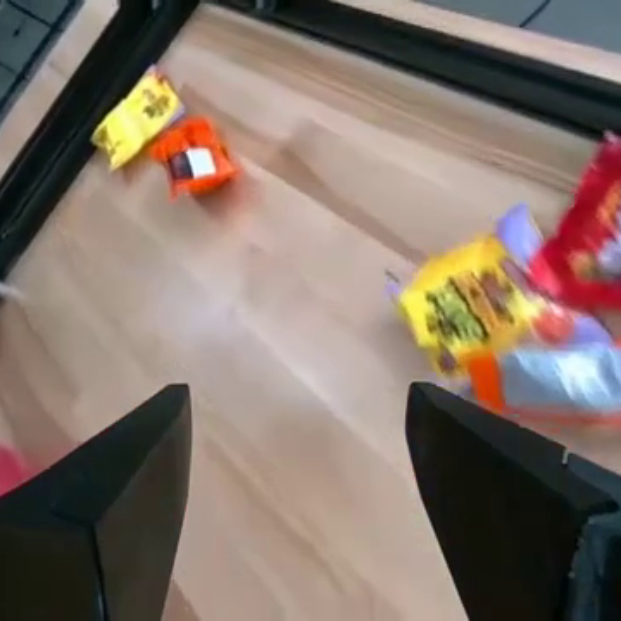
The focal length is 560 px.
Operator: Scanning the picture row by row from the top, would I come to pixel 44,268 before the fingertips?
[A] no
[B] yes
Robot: [B] yes
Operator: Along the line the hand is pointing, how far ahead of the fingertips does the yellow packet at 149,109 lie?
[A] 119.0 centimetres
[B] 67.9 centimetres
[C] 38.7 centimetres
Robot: [C] 38.7 centimetres
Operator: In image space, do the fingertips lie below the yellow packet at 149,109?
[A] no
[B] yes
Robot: [B] yes
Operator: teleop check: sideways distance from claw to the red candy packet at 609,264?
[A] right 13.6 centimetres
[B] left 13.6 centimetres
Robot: [A] right 13.6 centimetres
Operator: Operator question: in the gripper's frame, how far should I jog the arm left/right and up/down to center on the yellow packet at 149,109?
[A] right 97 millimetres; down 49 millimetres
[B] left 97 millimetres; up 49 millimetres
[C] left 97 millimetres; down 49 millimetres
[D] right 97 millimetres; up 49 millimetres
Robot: [B] left 97 millimetres; up 49 millimetres
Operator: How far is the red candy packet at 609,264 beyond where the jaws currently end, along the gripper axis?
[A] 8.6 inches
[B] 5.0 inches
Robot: [B] 5.0 inches
